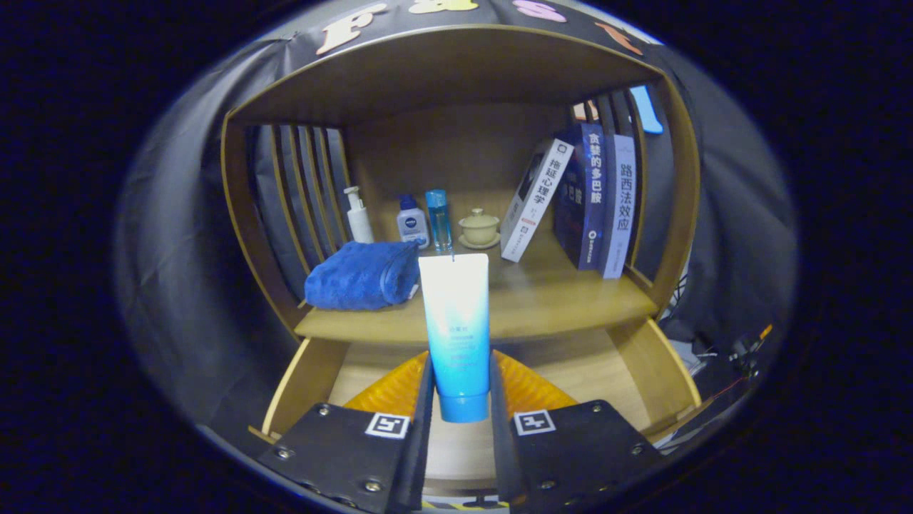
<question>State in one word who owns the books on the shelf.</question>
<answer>Unknown</answer>
<question>Which has the larger depth value, the slim blue bottle near (439,218) or the folded blue towel near (362,284)?</question>
<answer>The slim blue bottle</answer>
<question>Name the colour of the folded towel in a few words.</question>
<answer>Deep blue</answer>
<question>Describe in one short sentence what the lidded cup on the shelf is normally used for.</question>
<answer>It is normally used for brewing and drinking tea.</answer>
<question>I'm about to grab the blue-and-white tube near (456,335). How wide is it? Roughly is fine.</question>
<answer>Around 0.03 m</answer>
